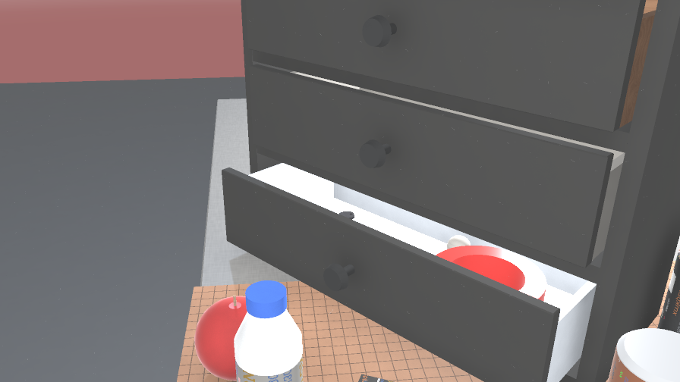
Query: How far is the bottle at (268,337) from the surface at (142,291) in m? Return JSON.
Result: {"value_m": 1.861}
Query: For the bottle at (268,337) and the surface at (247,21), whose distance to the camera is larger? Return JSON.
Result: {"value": "surface at (247,21)"}
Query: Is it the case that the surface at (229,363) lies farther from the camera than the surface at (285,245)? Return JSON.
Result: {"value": false}
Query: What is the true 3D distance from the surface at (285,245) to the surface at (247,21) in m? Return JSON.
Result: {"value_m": 0.254}
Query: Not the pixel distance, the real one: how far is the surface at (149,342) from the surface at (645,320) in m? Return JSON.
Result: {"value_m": 1.611}
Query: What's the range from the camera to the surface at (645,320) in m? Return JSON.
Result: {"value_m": 0.623}
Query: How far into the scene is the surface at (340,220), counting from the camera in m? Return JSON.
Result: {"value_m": 0.612}
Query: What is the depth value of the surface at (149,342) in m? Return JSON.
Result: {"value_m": 1.916}
